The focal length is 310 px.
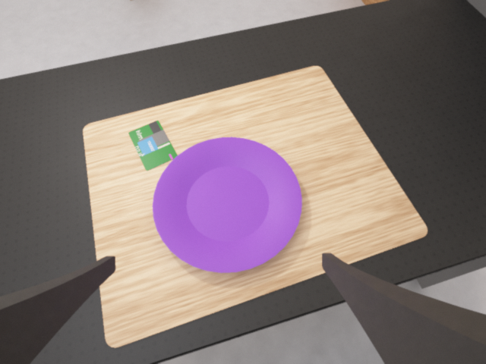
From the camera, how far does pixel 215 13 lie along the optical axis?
1.89 meters

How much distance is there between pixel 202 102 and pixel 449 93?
0.43m

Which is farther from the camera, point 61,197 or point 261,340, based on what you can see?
point 261,340

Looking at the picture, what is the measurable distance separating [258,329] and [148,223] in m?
0.20

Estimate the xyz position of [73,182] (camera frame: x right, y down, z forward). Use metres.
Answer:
(-0.259, 0.001, 0.469)

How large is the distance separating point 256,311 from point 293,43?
50.2 cm

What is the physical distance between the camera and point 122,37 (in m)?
1.79

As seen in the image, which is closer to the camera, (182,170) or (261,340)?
(182,170)

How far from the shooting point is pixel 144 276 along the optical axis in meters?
0.40

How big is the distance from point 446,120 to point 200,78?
0.43 meters

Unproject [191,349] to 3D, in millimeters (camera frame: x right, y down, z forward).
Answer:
(-60, 196, 360)

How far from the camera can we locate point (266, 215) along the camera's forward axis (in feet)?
1.42

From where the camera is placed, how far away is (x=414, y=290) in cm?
110.1

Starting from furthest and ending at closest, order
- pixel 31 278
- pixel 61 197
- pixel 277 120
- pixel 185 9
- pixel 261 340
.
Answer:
pixel 185 9
pixel 261 340
pixel 277 120
pixel 61 197
pixel 31 278

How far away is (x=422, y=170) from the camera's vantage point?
0.47 meters

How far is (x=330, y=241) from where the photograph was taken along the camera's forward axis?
416 mm

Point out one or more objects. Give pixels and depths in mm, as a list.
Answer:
- card [152, 145]: 496 mm
- plate [227, 205]: 440 mm

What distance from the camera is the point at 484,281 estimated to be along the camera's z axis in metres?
1.11
